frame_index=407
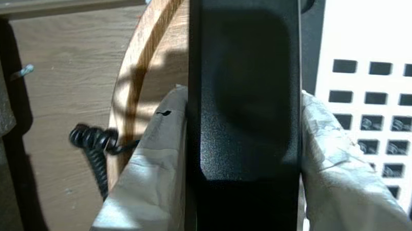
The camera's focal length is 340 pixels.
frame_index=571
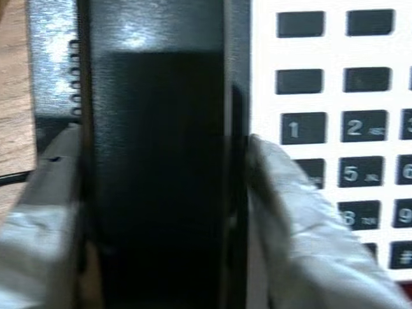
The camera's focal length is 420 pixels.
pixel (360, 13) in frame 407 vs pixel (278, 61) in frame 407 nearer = pixel (278, 61) in frame 407
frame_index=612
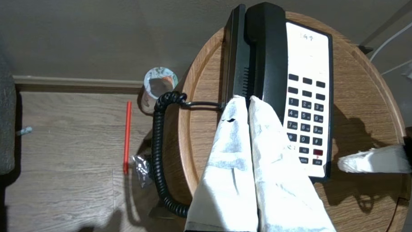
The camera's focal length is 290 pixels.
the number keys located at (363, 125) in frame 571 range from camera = 144 millimetres
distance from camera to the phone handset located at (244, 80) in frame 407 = 111 millimetres
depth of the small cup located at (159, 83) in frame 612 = 847 millimetres
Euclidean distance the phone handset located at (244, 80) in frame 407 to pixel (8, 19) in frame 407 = 824 millimetres
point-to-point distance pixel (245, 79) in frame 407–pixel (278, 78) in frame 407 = 11 millimetres
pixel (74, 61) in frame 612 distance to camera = 764 millimetres
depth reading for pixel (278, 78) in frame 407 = 111 millimetres
